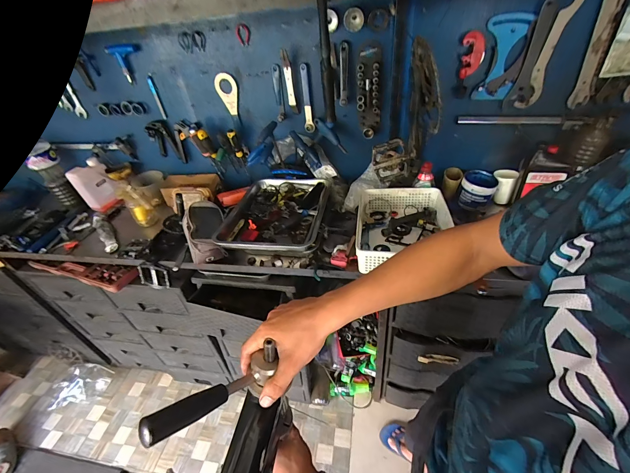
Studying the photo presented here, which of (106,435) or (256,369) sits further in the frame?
(106,435)

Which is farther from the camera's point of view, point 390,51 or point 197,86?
point 197,86

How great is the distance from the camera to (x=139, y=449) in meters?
1.256

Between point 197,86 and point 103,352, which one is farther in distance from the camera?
point 103,352

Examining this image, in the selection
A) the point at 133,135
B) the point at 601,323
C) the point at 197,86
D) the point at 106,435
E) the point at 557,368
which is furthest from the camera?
the point at 106,435

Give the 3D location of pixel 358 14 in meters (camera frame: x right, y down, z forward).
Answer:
(0.113, -0.574, 0.751)

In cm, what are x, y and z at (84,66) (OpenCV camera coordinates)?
(-75.1, -55.2, 94.6)

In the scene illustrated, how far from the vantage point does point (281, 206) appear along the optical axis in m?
0.985

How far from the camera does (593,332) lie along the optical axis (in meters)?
0.192

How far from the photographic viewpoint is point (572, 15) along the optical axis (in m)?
0.682

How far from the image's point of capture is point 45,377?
5.207 ft

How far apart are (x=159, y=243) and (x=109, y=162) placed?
507 mm

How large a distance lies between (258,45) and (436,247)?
2.665 feet

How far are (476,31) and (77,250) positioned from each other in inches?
54.31

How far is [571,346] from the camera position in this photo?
8.04 inches

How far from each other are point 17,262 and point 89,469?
3.002 ft

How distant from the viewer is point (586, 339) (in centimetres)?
19.5

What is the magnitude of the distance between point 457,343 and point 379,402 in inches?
24.29

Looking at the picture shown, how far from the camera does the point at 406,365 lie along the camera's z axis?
3.280 ft

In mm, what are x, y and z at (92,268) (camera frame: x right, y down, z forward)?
(-772, 112, 1010)

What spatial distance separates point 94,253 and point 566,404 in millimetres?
1231

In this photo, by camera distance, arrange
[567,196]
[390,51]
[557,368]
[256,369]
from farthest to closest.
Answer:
[390,51], [256,369], [567,196], [557,368]

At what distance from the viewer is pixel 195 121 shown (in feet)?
3.387
